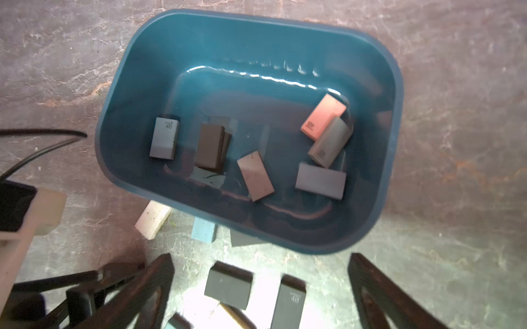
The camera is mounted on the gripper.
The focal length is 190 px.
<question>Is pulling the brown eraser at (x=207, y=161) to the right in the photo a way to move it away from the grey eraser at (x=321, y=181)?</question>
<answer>No.</answer>
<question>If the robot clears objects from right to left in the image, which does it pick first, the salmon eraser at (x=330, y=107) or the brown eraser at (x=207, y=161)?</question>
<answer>The salmon eraser.</answer>
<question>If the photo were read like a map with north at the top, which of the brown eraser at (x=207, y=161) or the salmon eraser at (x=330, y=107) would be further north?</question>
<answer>The salmon eraser.</answer>
